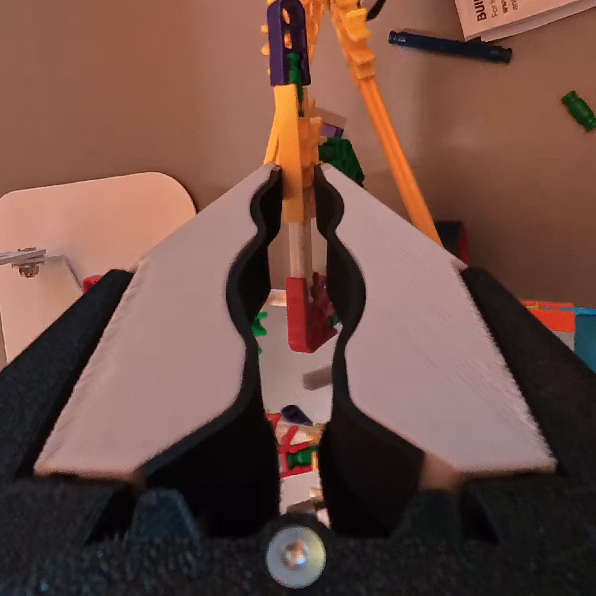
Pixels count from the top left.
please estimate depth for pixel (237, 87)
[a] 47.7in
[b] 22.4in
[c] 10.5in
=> c
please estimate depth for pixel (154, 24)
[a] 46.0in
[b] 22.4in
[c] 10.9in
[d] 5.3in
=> c
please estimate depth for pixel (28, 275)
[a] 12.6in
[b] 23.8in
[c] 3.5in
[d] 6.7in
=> a
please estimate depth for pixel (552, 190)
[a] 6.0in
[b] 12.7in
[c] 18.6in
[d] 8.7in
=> d
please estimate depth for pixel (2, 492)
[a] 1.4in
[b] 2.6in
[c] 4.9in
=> b
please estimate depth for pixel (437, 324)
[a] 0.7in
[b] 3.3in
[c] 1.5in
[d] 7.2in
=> b
